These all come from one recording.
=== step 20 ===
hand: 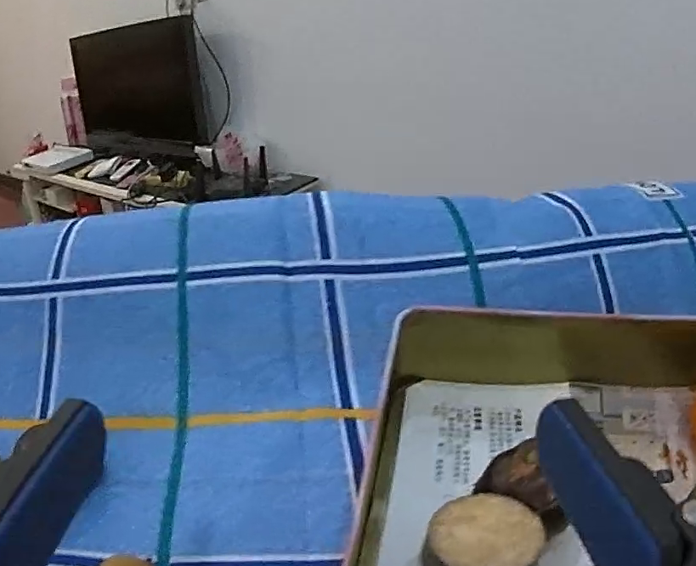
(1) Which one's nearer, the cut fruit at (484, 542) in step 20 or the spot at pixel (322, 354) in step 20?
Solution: The cut fruit at (484, 542) in step 20.
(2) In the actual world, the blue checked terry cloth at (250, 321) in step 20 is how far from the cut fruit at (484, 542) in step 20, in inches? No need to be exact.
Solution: Approx. 7 in.
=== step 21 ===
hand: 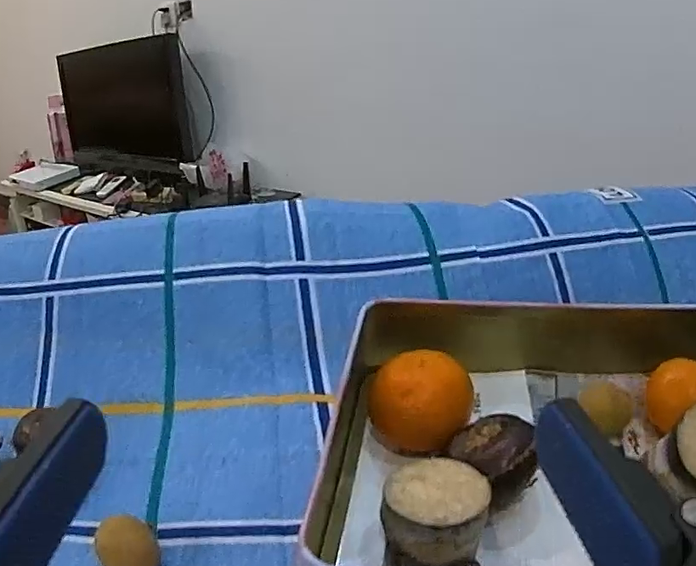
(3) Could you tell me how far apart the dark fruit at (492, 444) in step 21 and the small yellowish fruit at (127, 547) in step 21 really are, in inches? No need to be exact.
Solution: Approx. 6 in.
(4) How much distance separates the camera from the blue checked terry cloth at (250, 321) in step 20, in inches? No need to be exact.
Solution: Approx. 10 in.
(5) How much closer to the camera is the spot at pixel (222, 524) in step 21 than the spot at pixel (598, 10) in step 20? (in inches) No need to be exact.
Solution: 30 in.
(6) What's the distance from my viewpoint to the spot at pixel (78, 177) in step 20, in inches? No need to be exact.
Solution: Approx. 70 in.
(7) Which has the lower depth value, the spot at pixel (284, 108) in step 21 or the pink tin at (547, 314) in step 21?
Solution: The pink tin at (547, 314) in step 21.
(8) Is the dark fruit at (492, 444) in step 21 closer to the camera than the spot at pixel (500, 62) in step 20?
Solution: Yes.
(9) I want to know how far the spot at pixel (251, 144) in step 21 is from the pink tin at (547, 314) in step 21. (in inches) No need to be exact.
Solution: Approx. 60 in.
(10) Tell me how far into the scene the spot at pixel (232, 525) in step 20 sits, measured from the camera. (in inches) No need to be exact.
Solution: Approx. 7 in.
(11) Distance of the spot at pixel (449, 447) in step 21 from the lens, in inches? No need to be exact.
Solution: Approx. 8 in.
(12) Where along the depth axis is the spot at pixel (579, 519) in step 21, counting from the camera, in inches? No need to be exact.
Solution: Approx. 3 in.
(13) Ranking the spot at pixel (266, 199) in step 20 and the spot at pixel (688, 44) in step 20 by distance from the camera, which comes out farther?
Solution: The spot at pixel (688, 44) in step 20.
